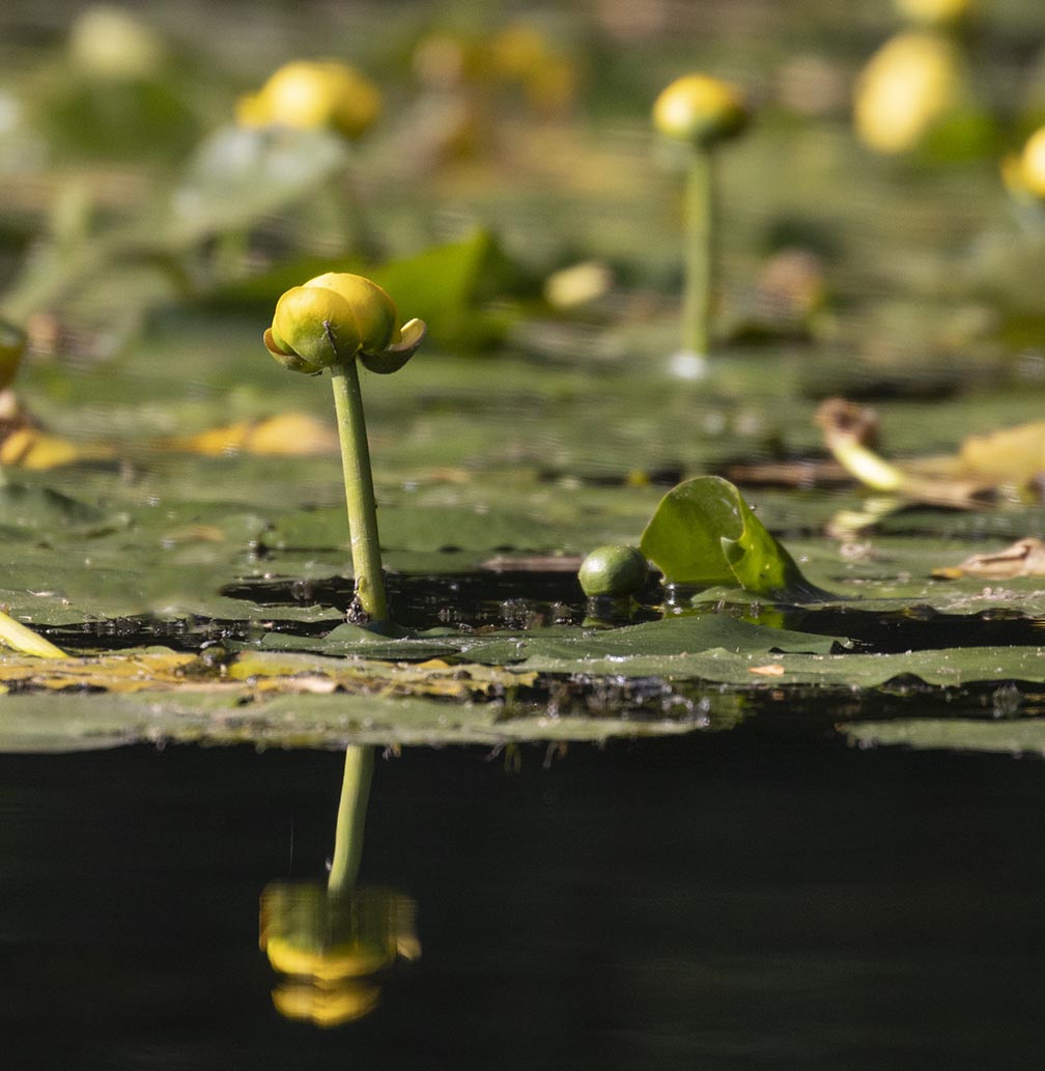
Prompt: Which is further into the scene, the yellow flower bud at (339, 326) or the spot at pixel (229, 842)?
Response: the yellow flower bud at (339, 326)

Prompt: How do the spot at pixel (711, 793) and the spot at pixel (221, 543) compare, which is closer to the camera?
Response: the spot at pixel (711, 793)

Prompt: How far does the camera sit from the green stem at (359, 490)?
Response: around 77.0 centimeters

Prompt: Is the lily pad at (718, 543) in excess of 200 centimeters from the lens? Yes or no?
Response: no

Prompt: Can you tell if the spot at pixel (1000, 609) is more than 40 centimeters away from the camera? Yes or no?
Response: yes

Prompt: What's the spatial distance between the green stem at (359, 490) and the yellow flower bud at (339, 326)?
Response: around 4.8 centimeters

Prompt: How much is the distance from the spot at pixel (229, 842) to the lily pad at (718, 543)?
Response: around 23.4 centimeters

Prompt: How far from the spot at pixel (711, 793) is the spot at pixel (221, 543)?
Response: around 26.3 centimeters

